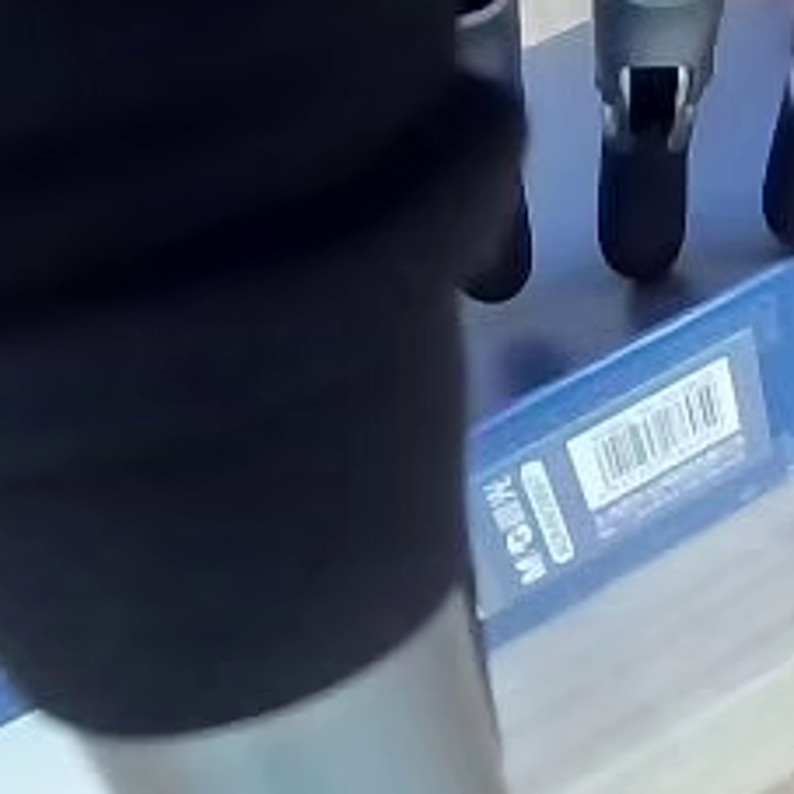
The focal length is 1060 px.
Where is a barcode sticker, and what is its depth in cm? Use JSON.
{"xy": [673, 424], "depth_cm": 15.5}
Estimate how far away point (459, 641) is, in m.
0.062
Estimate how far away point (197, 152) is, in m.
0.043
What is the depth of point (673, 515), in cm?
15.9
